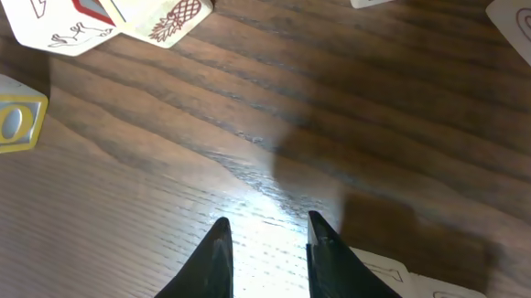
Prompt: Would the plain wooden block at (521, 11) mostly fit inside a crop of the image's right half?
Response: Yes

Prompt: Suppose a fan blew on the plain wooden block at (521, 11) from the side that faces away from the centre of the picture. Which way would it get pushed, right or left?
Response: Left

